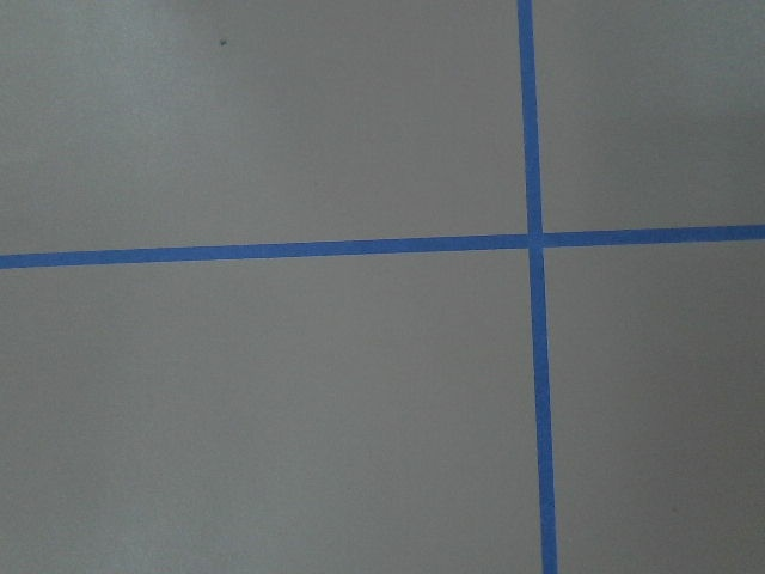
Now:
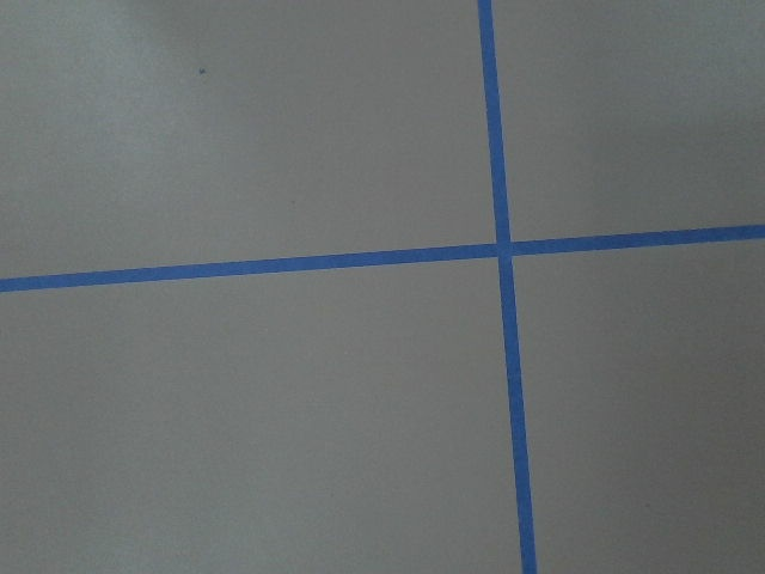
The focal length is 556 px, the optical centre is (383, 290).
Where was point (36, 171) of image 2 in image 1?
[46, 143]
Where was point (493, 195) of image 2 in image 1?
[525, 183]
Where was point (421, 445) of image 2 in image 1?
[442, 440]
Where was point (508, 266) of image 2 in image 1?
[539, 257]
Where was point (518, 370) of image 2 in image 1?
[545, 366]
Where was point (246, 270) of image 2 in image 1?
[265, 254]
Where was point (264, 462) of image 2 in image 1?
[280, 452]
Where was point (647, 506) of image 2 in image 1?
[673, 509]
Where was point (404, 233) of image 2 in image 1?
[432, 220]
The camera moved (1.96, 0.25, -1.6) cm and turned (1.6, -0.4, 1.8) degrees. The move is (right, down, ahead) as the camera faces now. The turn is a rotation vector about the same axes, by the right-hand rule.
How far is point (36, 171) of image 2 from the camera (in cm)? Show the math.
Match in image 1: (46, 143)
Lens distortion: small
With the camera's turn undone = (46, 143) rotated by (-1.6, 0.4, -1.8) degrees = (49, 171)
Disparity in x = 49 - 36 = 13 px
Pixels from centre = 49 - 383 = -334 px
Depth = (focal length * move right - pixels from centre * move ahead) / disparity = (556 * 1.96 - (-334) * (-1.6)) / 13 = (1089.76 - 534.4) / 13 = 555.36 / 13 = 42.7 cm
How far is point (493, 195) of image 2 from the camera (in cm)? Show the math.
Match in image 1: (525, 183)
Lens distortion: small
With the camera's turn undone = (525, 183) rotated by (-1.6, 0.4, -1.8) degrees = (525, 194)
Disparity in x = 525 - 493 = 32 px
Pixels from centre = 525 - 383 = 142 px
Depth = (focal length * move right - pixels from centre * move ahead) / disparity = (556 * 1.96 - 142 * (-1.6)) / 32 = (1089.76 - (-227.2)) / 32 = 1316.96 / 32 = 41.2 cm
